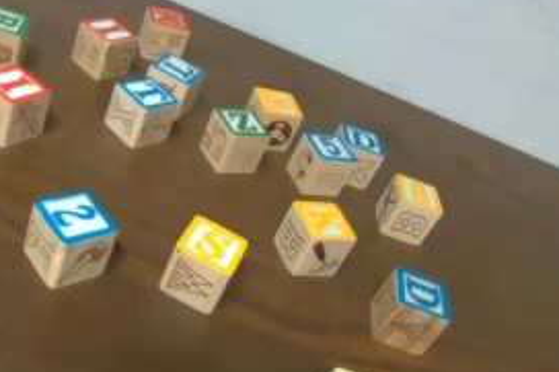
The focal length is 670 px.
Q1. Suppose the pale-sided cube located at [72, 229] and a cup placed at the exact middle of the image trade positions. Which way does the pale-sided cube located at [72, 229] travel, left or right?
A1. Right

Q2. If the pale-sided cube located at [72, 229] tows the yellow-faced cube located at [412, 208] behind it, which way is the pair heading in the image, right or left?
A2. Left

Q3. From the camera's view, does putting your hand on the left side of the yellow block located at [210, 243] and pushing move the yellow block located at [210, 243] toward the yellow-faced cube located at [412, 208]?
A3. Yes

